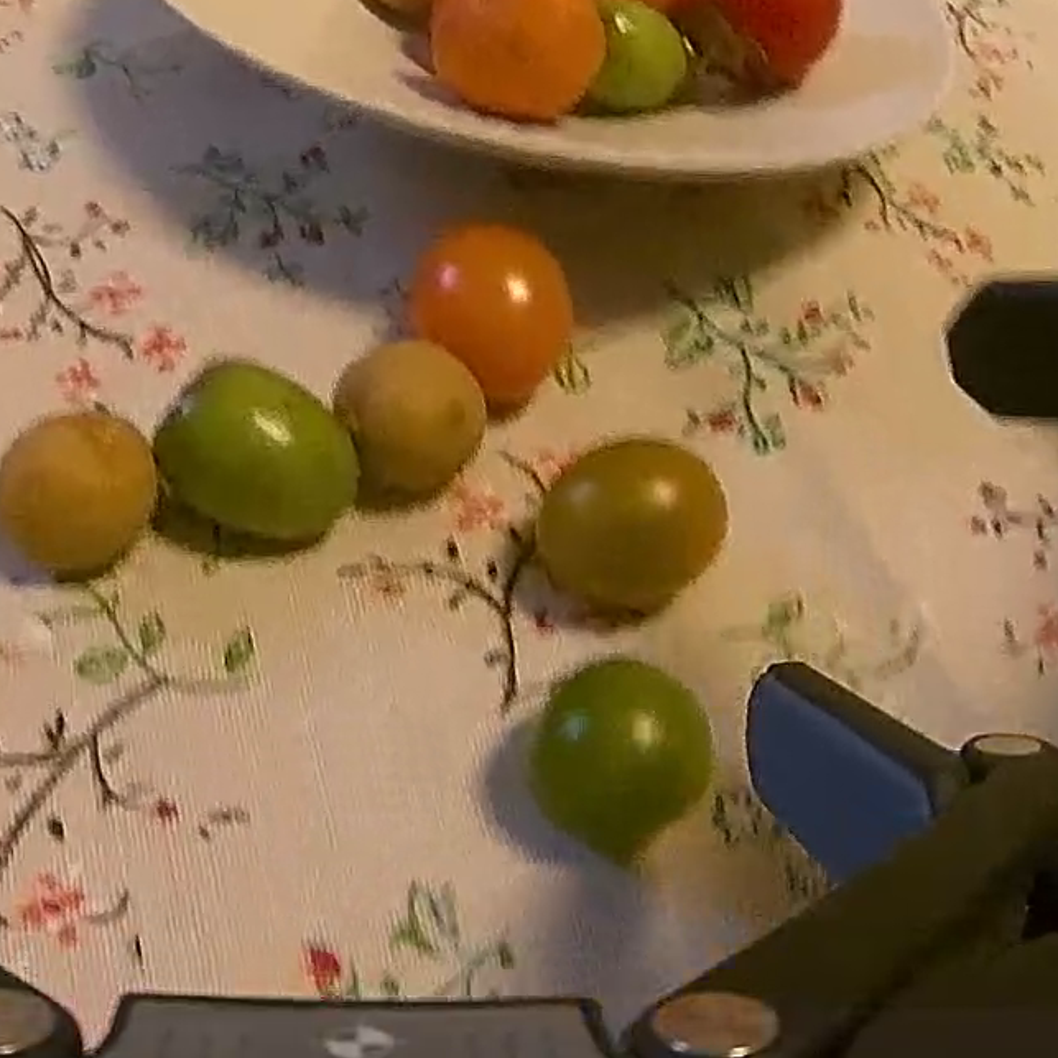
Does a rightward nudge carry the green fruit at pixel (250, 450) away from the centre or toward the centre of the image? toward the centre
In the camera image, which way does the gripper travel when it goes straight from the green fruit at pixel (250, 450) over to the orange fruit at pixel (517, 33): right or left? right
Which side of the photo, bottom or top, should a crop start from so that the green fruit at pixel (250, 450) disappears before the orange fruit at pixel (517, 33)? bottom
